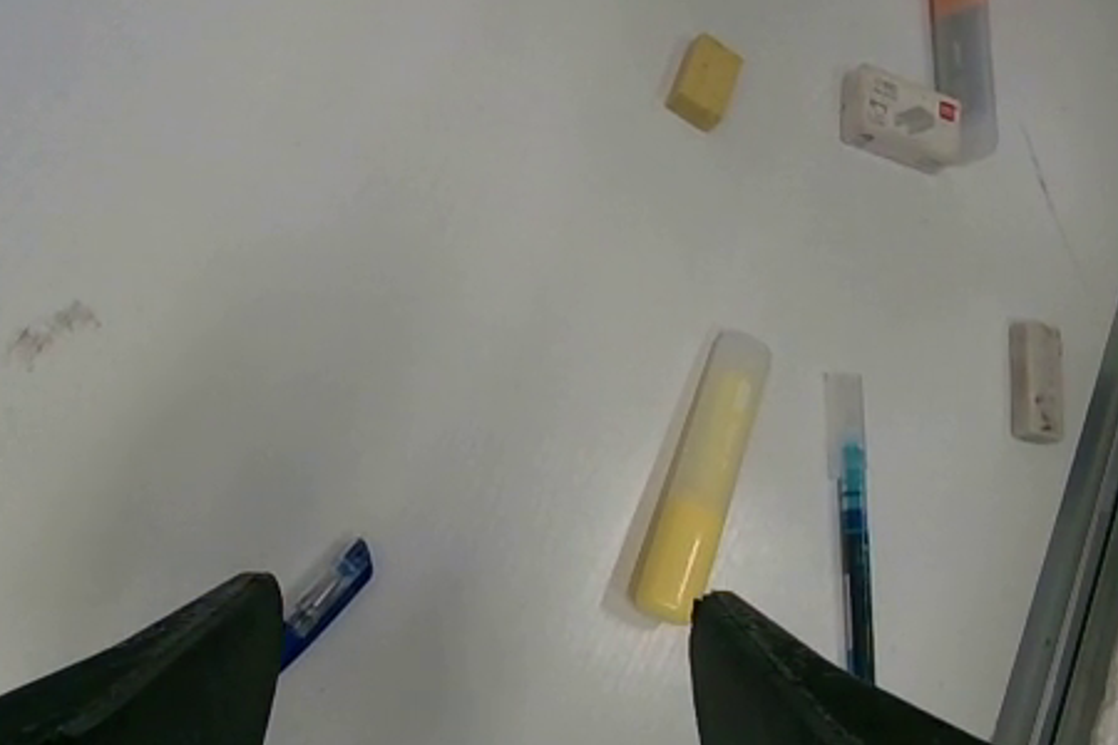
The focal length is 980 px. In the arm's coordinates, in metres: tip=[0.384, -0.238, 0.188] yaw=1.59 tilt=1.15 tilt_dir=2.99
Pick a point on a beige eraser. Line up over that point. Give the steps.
Beige eraser: pixel (704, 80)
Going straight down, the gripper lands at: (306, 672)
Offset right in the picture ≈ 0.141 m
Offset up in the picture ≈ 0.239 m
Picture right, in the arm's axes = (cos(yaw), sin(yaw)) = (cos(1.59), sin(1.59)) = (-0.019, 1.000)
Picture up, in the arm's axes = (-sin(yaw), cos(yaw)) = (-1.000, -0.019)
Move = offset right × picture right + offset up × picture up = 0.141 × (-0.019, 1.000) + 0.239 × (-1.000, -0.019) = (-0.242, 0.136) m
Target = tip + move = (0.384, -0.238) + (-0.242, 0.136) = (0.142, -0.102) m
Length of the move = √((-0.242)² + 0.136²) = 0.278 m
Lined up to begin with (within 0.02 m)? 0.278 ≥ 0.02, so no
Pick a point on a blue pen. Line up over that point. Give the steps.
Blue pen: pixel (324, 599)
Going straight down, the gripper lands at: (306, 672)
Offset right in the picture ≈ 0.003 m
Offset up in the picture ≈ 0.023 m
Picture right, in the arm's axes = (cos(yaw), sin(yaw)) = (cos(1.59), sin(1.59)) = (-0.019, 1.000)
Picture up, in the arm's axes = (-sin(yaw), cos(yaw)) = (-1.000, -0.019)
Move = offset right × picture right + offset up × picture up = 0.003 × (-0.019, 1.000) + 0.023 × (-1.000, -0.019) = (-0.023, 0.003) m
Target = tip + move = (0.384, -0.238) + (-0.023, 0.003) = (0.361, -0.235) m
Length of the move = √((-0.023)² + 0.003²) = 0.023 m
Lined up to begin with (within 0.02 m)? 0.023 ≥ 0.02, so no
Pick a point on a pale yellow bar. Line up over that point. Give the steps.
Pale yellow bar: pixel (701, 475)
Going straight down, the gripper lands at: (306, 672)
Offset right in the picture ≈ 0.136 m
Offset up in the picture ≈ 0.075 m
Picture right, in the arm's axes = (cos(yaw), sin(yaw)) = (cos(1.59), sin(1.59)) = (-0.019, 1.000)
Picture up, in the arm's axes = (-sin(yaw), cos(yaw)) = (-1.000, -0.019)
Move = offset right × picture right + offset up × picture up = 0.136 × (-0.019, 1.000) + 0.075 × (-1.000, -0.019) = (-0.078, 0.135) m
Target = tip + move = (0.384, -0.238) + (-0.078, 0.135) = (0.306, -0.103) m
Length of the move = √((-0.078)² + 0.135²) = 0.156 m
Lined up to begin with (within 0.02 m)? 0.156 ≥ 0.02, so no
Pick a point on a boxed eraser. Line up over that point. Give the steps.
Boxed eraser: pixel (905, 115)
Going straight down, the gripper lands at: (306, 672)
Offset right in the picture ≈ 0.242 m
Offset up in the picture ≈ 0.249 m
Picture right, in the arm's axes = (cos(yaw), sin(yaw)) = (cos(1.59), sin(1.59)) = (-0.019, 1.000)
Picture up, in the arm's axes = (-sin(yaw), cos(yaw)) = (-1.000, -0.019)
Move = offset right × picture right + offset up × picture up = 0.242 × (-0.019, 1.000) + 0.249 × (-1.000, -0.019) = (-0.254, 0.237) m
Target = tip + move = (0.384, -0.238) + (-0.254, 0.237) = (0.130, -0.001) m
Length of the move = √((-0.254)² + 0.237²) = 0.347 m
Lined up to begin with (within 0.02 m)? 0.347 ≥ 0.02, so no
